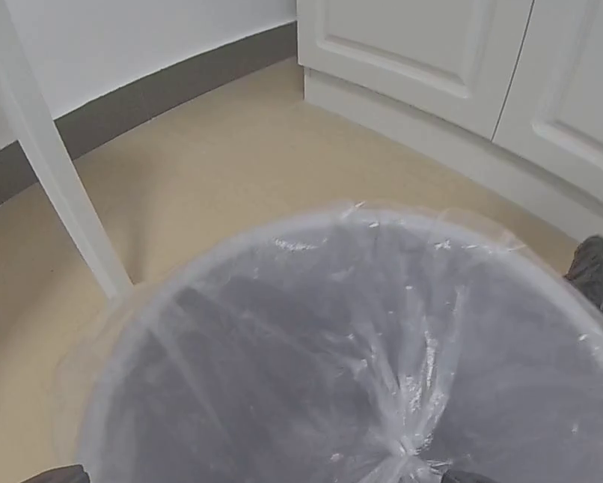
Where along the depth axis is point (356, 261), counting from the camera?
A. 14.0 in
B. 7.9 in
B
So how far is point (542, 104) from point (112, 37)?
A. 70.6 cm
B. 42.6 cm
A
